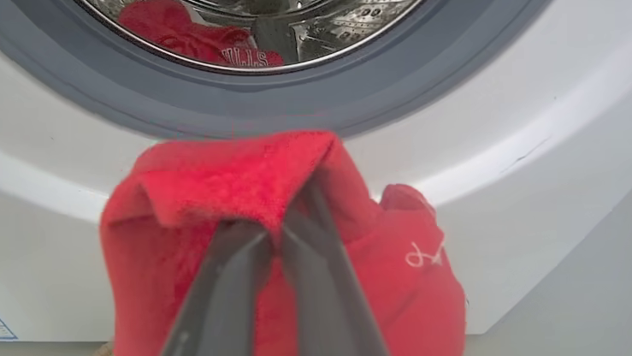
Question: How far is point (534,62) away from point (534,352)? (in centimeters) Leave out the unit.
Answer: 44.2

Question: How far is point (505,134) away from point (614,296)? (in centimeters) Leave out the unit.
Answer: 49.0

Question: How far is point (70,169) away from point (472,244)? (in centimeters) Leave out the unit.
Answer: 32.4

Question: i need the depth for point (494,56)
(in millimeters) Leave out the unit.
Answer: 256

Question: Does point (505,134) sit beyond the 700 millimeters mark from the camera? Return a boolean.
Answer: False

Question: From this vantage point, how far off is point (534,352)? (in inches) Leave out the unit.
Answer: 22.2

